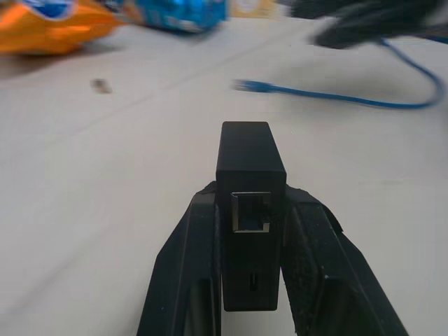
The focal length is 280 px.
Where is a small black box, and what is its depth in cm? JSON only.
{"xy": [250, 174], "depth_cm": 7.8}
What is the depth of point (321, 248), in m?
0.062
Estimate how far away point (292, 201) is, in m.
0.078
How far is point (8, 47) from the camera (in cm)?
25.5
